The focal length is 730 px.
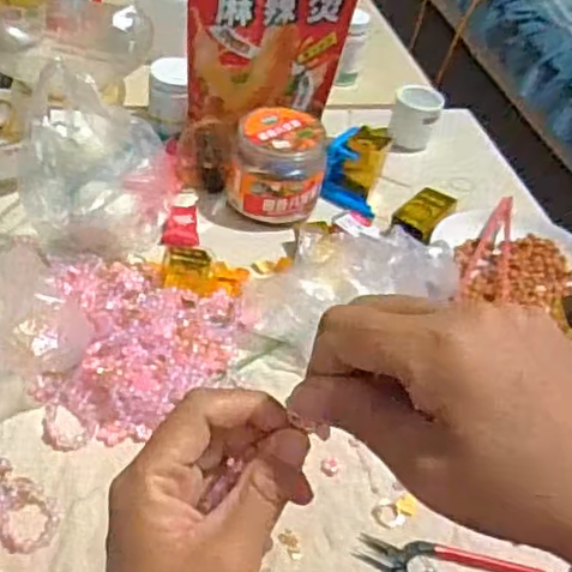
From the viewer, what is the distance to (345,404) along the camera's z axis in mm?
280

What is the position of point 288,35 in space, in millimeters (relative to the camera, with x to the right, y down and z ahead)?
(1, -283, 858)

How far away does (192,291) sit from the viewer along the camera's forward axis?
0.711 m

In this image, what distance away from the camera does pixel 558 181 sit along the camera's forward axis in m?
1.510

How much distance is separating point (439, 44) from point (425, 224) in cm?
120.0

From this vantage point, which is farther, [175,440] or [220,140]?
[220,140]

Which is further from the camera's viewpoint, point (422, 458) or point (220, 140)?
point (220, 140)

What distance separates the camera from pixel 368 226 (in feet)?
2.865

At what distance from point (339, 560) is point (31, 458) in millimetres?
264

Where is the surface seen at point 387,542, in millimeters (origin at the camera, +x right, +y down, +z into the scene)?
(81, 206, 580)

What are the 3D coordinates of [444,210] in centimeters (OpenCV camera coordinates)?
(18.1, -8.6, 87.3)

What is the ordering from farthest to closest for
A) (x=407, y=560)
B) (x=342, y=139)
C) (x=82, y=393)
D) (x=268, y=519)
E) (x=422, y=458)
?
(x=342, y=139) → (x=82, y=393) → (x=407, y=560) → (x=268, y=519) → (x=422, y=458)

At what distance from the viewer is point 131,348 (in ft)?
2.113

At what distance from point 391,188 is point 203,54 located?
0.286 metres

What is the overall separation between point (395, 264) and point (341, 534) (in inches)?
9.95

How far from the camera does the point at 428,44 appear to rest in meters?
1.939

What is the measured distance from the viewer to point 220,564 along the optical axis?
269 mm

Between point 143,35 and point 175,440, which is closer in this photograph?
point 175,440

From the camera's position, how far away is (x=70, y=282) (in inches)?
29.16

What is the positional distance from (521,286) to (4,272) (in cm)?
53.8

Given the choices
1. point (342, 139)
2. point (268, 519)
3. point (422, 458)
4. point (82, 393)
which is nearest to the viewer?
point (422, 458)

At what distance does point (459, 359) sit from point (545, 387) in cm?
3.2

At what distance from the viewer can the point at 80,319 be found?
0.687 m
